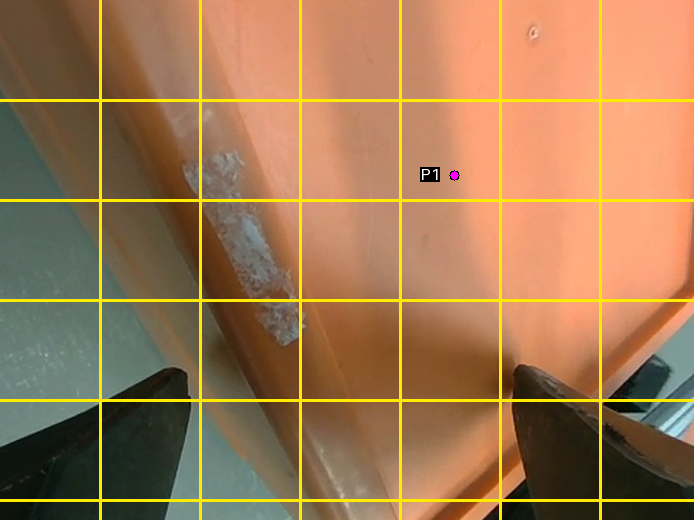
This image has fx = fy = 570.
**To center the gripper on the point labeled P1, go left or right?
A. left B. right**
B.

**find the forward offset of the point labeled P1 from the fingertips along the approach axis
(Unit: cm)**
1.0 cm

